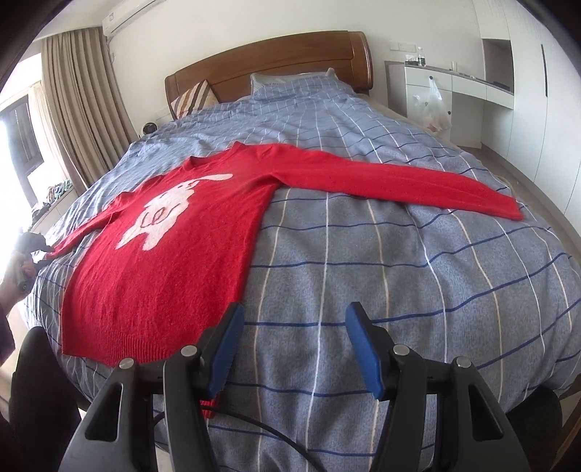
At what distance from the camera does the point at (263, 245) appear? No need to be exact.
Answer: Relative to the camera, the point at (263, 245) sits at a depth of 8 inches.
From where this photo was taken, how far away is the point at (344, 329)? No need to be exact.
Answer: In camera coordinates, the point at (344, 329) has a depth of 6 inches.
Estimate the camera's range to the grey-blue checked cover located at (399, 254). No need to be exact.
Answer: From the viewpoint of this photo, the grey-blue checked cover located at (399, 254) is 7 inches away.
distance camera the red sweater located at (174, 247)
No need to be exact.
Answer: The image puts the red sweater located at (174, 247) at a depth of 9 inches.
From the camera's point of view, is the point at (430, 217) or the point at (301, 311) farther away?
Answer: Depth comparison of the point at (301, 311) and the point at (430, 217): the farther is the point at (430, 217).
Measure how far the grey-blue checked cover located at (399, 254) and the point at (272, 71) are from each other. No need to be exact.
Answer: The grey-blue checked cover located at (399, 254) and the point at (272, 71) are 72 inches apart.
